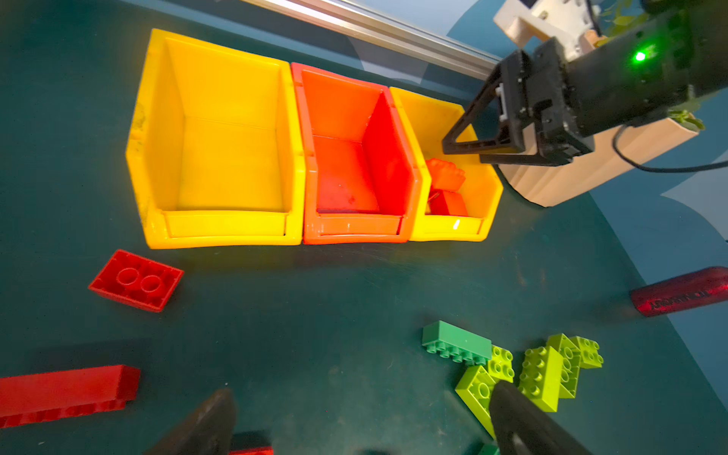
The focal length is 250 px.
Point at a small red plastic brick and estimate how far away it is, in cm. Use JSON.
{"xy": [137, 281], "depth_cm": 19.2}
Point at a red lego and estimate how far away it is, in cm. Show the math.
Location: (82, 389)
Opposite edges: (66, 371), (72, 416)
Size in the image = √((72 − 66)² + (416 − 371)²) = 45 px
Actual size ≈ 2.6 cm
Distance from the camera = focal length × actual size ÷ size in the image = 250 × 2.6 ÷ 45 = 14.4 cm
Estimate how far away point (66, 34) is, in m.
0.278
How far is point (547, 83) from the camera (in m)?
0.173
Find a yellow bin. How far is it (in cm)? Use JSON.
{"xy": [216, 162], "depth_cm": 27.2}
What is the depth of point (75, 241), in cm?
20.1
